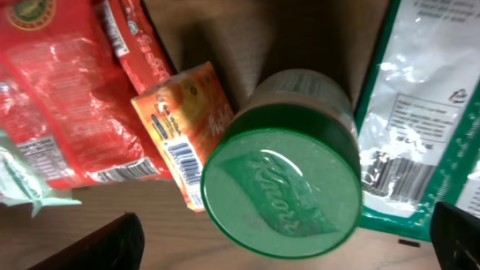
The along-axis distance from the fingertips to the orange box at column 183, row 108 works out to 6.3 cm.
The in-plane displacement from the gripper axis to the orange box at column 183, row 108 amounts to 4.9 cm left and 2.0 cm up.
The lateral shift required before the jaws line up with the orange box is 4.9 cm left.
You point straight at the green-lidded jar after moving 0.1 cm right and 0.7 cm up.
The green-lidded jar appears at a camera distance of 11.0 cm.
